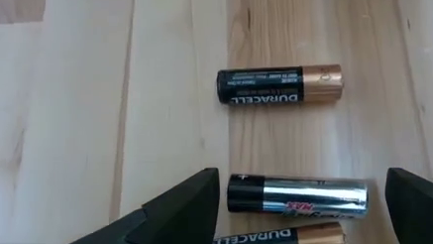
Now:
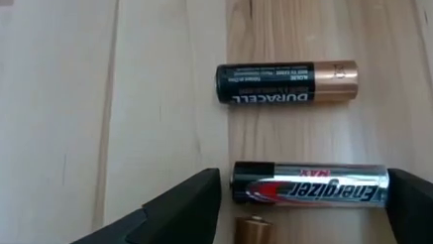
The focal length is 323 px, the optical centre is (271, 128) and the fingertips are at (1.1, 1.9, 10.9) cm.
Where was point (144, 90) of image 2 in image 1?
[155, 94]
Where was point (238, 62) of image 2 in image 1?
[236, 68]
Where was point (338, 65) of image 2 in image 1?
[324, 69]
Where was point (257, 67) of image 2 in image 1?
[252, 72]
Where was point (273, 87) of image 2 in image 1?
[267, 89]
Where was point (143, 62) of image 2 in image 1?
[154, 69]
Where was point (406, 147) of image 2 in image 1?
[388, 144]
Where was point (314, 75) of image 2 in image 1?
[303, 78]
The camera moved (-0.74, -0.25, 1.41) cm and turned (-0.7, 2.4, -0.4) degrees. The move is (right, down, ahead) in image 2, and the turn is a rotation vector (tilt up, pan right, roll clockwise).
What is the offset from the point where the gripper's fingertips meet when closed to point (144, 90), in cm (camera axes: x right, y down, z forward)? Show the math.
Match in image 1: (155, 94)
Lens distortion: small
With the camera's turn undone = (155, 94) rotated by (0.7, -2.4, 0.4) degrees = (140, 89)
Parallax in x = 140 - 144 = -4 px, too small to triangulate
Depth ≈ 12.1 cm
Right of the camera = (x - centre x) · depth / focal length = (144 - 271) · 12.1 / 323 = -4.8 cm
Down from the camera = (y - centre y) · depth / focal length = (90 - 128) · 12.1 / 323 = -1.4 cm
From the fingertips = (right, down, depth) - fingertips = (-4.8, -1.4, 12.1) - (1.1, 1.9, 10.9) = (-5.9, -3.3, 1.2) cm
Would closing now pinch that exact spot? no
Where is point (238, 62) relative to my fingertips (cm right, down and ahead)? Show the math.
Match in image 1: (236, 68)
Lens distortion: small
With the camera's turn undone = (236, 68) rotated by (0.7, -2.4, 0.4) degrees = (223, 63)
Parallax in x = 223 - 238 = -15 px
Pixels from centre = 223 - 271 = -48 px
Depth = (focal length · move right - pixels from centre · move ahead) / parallax = (323 · (-0.74) - (-48) · 1.41) / (-15) = (-239.02 - (-67.68)) / (-15) = -171.34 / (-15) = 11.4 cm
Right of the camera = (x - centre x) · depth / focal length = (238 - 271) · 11.4 / 323 = -1.2 cm
Down from the camera = (y - centre y) · depth / focal length = (62 - 128) · 11.4 / 323 = -2.3 cm
From the fingertips = (right, down, depth) - fingertips = (-1.2, -2.3, 11.4) - (1.1, 1.9, 10.9) = (-2.3, -4.2, 0.5) cm
Would closing now pinch that exact spot? no
